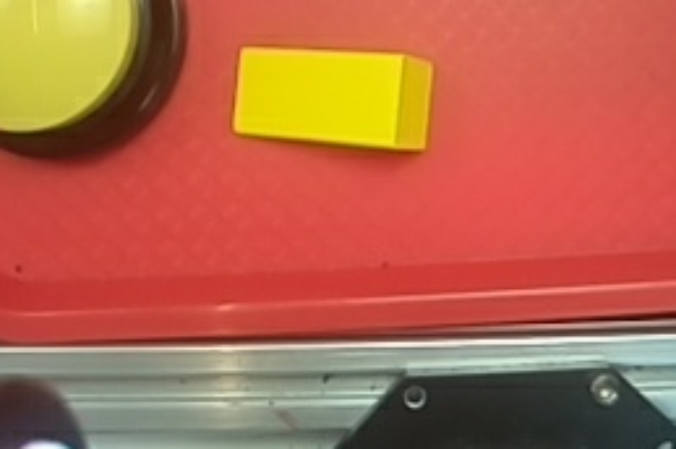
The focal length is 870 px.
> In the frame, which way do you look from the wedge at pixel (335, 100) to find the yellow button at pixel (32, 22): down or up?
up
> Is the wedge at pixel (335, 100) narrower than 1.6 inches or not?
yes
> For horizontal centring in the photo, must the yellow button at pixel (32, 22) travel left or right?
right
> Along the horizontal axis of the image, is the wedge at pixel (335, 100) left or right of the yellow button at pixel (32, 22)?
right
